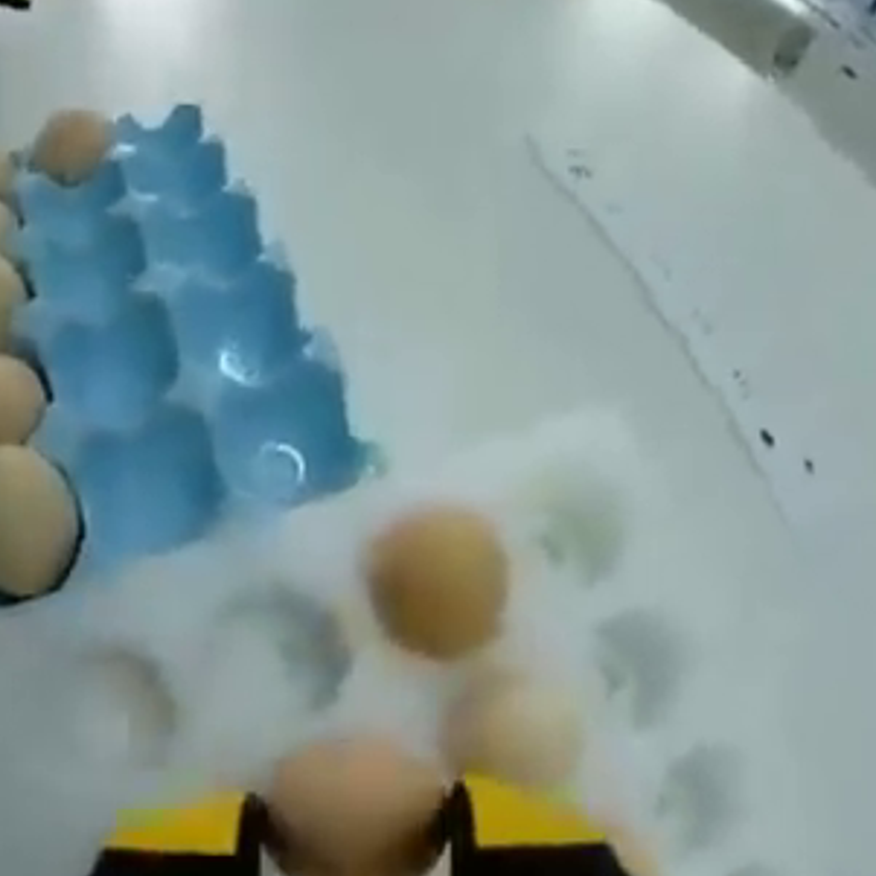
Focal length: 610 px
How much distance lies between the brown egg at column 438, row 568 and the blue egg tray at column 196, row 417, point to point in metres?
0.088 meters
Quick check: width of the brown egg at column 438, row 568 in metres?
0.039 meters
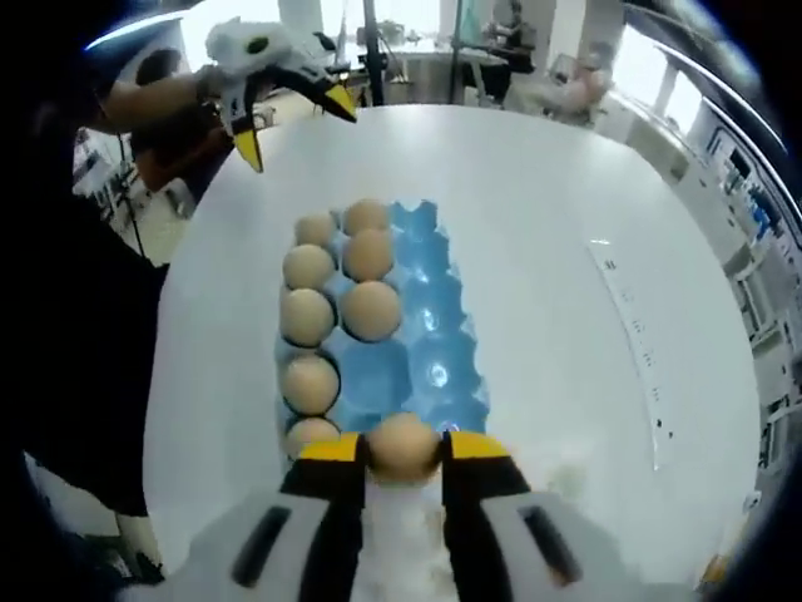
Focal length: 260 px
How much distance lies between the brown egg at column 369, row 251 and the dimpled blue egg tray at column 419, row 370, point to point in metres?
0.094 meters
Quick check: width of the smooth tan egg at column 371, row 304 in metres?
0.039 meters
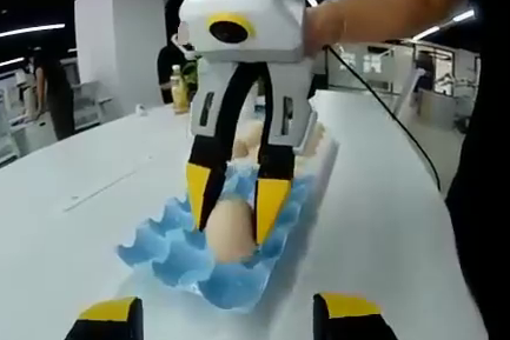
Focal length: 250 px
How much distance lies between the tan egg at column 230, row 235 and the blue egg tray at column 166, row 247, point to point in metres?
0.082 meters
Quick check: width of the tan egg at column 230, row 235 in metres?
0.033 meters
